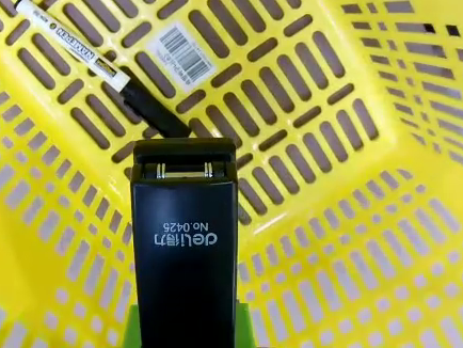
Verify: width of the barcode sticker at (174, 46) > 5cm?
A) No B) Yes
A
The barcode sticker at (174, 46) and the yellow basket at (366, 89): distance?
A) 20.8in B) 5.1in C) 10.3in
B
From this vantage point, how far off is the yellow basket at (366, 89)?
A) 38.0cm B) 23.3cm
B
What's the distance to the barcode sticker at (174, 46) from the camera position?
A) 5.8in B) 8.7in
B
